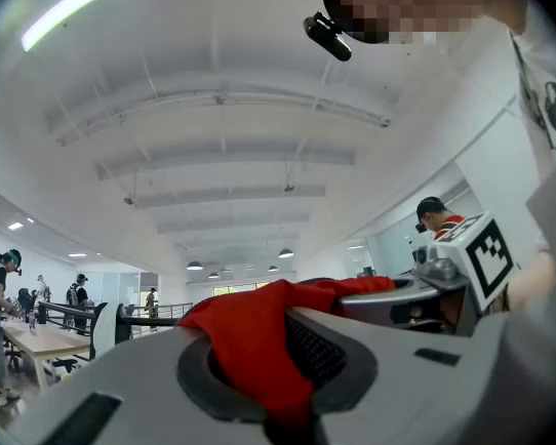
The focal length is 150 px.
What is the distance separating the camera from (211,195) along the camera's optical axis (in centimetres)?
388.4

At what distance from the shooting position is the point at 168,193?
346.9 centimetres

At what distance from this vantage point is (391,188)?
257.5cm

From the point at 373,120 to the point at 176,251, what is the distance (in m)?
7.77

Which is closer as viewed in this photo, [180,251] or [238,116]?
[238,116]

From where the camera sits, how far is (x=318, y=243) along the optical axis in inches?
217.73

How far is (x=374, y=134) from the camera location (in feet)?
8.69

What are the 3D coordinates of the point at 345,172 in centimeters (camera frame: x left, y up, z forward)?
(-172.3, 128.0, 374.3)

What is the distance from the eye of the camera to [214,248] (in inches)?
259.24

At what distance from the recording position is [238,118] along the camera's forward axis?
214.9 cm

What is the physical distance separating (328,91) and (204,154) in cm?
230.8

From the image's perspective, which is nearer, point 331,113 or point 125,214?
point 331,113

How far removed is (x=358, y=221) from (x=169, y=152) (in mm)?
4341

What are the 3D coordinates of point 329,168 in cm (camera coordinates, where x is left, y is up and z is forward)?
(-127.2, 132.3, 362.5)

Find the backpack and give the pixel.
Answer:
(248,330)

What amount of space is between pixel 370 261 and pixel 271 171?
4461 millimetres

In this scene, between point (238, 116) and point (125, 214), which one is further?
point (125, 214)

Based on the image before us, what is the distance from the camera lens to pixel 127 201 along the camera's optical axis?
6.743 feet
